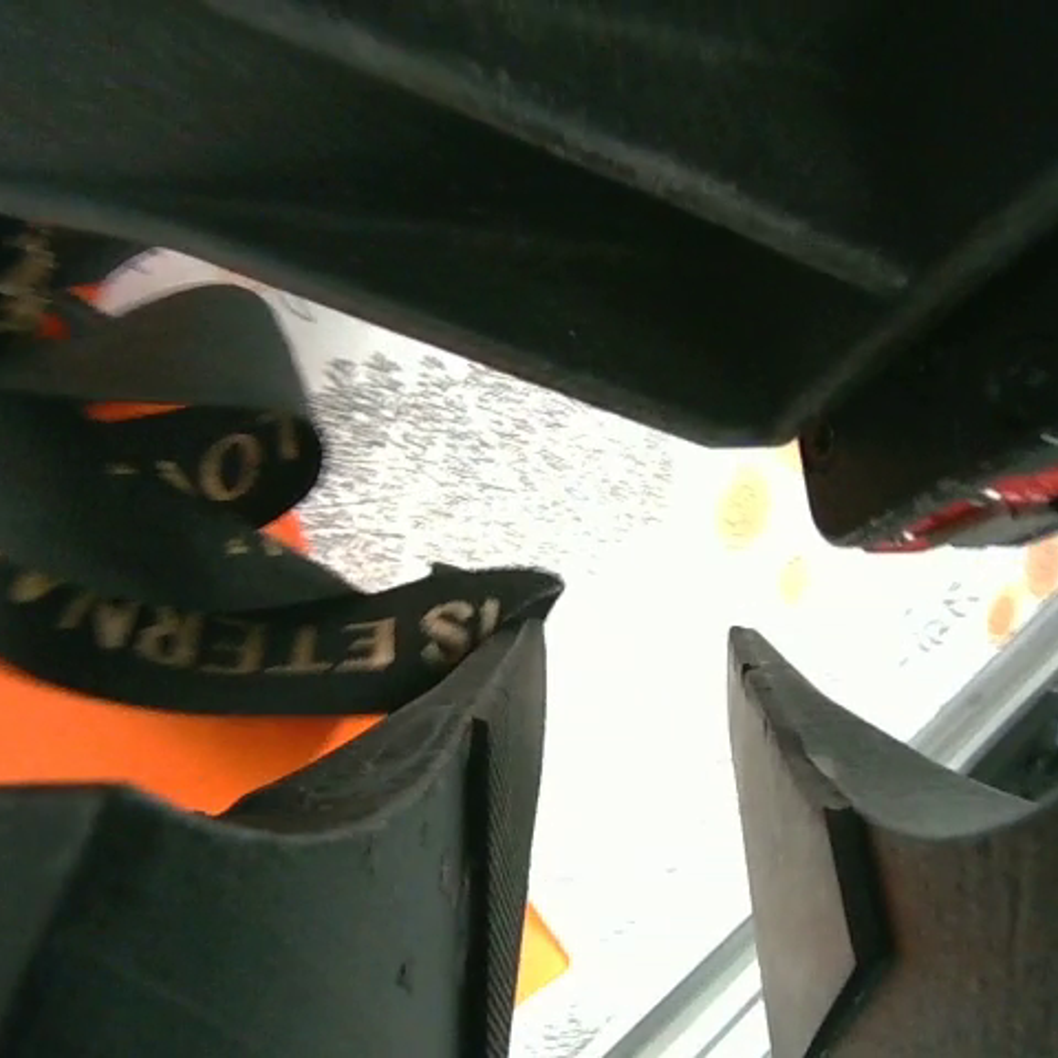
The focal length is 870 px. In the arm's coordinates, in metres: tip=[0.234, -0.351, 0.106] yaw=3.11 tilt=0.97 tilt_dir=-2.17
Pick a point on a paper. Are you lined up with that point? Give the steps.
Paper: pixel (62, 739)
Where the gripper would land if it went straight down: (418, 575)
Error right in the picture: about -0.083 m
Error up in the picture: about -0.010 m
Picture right, in the arm's axes = (cos(yaw), sin(yaw)) = (cos(3.11), sin(3.11)) = (-1.000, 0.032)
Picture up, in the arm's axes = (-sin(yaw), cos(yaw)) = (-0.032, -1.000)
Move = error right * picture right + error up * picture up = -0.083 * (-1.000, 0.032) + (-0.010) * (-0.032, -1.000) = (0.083, 0.007) m
Goal = tip + move = (0.234, -0.351) + (0.083, 0.007) = (0.317, -0.344) m
Distance to move = sqrt(0.083^2 + 0.007^2) = 0.083 m
Lined up (within 0.02 m)? 0.083 >= 0.02, so no
